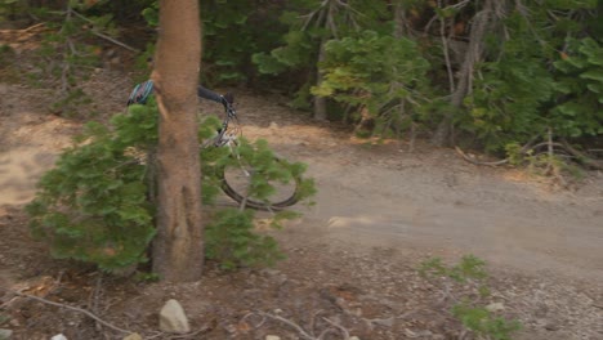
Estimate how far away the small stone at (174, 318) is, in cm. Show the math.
Endpoints: (174, 299), (174, 333)
True size ~ 24.0 cm
Apparent size = 333 - 299 = 34 px
Focal length ~ 1460 px
Depth = focal length * true size / apparent size = 1460 * 24.0 / 34 = 1030.6 cm
